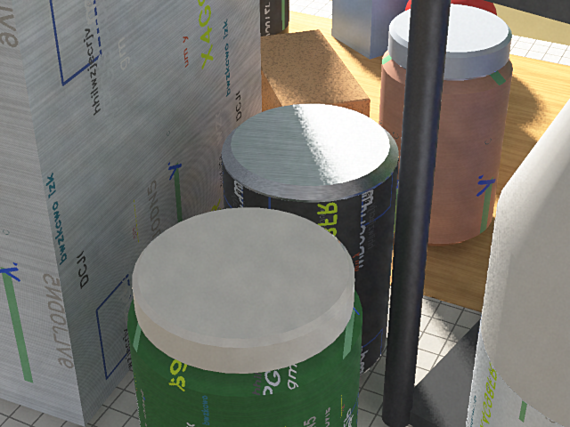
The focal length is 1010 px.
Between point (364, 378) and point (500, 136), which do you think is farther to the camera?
point (500, 136)

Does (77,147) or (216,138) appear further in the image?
(216,138)

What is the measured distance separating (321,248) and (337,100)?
262mm

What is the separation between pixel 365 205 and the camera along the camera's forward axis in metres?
0.401

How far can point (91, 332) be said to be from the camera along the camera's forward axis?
0.422 metres

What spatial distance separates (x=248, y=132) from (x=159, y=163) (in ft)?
0.149

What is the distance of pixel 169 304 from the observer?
12.94 inches

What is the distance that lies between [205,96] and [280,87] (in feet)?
0.486

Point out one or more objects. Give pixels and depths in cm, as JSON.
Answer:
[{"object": "jar", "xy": [246, 324], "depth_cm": 32.1}]

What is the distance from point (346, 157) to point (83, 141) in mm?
105

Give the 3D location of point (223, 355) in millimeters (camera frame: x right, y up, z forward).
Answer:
(-19, -45, 317)

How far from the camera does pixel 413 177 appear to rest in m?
0.361

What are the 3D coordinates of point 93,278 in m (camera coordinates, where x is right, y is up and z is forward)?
(-0.079, -0.027, 0.413)

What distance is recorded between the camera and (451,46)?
479 millimetres

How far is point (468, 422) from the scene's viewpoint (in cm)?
28.2

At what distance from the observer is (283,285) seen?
13.25 inches

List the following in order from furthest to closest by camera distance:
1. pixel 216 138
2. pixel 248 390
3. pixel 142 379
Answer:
pixel 216 138 → pixel 142 379 → pixel 248 390

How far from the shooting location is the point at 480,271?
524mm
